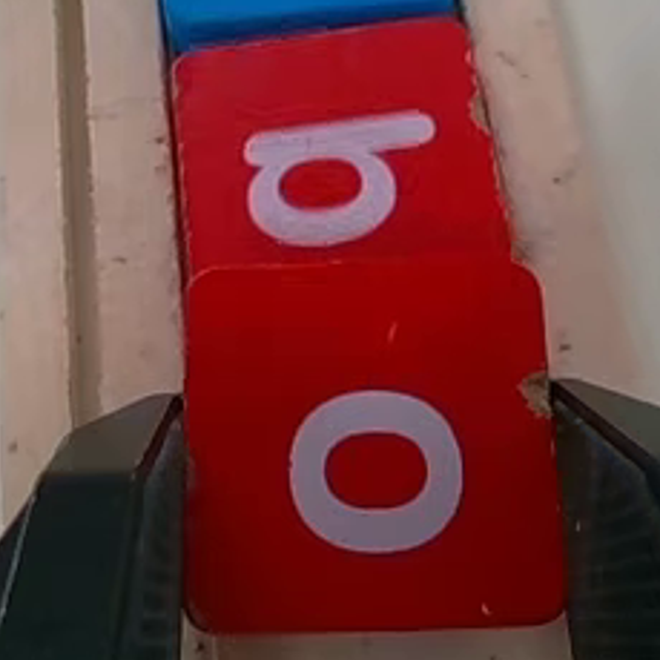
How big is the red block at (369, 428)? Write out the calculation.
Physical size ≈ 3.1 cm
Endpoints: (364, 262), (377, 629)
Size in pixels = sqrt((377 - 364)^2 + (629 - 262)^2) = 367 px
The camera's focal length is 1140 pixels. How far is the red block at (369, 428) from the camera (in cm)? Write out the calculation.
Distance from the camera = focal length * physical size / size in pixels = 1140 * 3.1 / 367 = 9.6 cm
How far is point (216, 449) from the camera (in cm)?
9.5
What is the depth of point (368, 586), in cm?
9.2
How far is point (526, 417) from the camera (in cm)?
9.5
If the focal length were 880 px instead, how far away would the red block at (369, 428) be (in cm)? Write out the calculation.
Distance from the camera = focal length * physical size / size in pixels = 880 * 3.1 / 367 = 7.4 cm
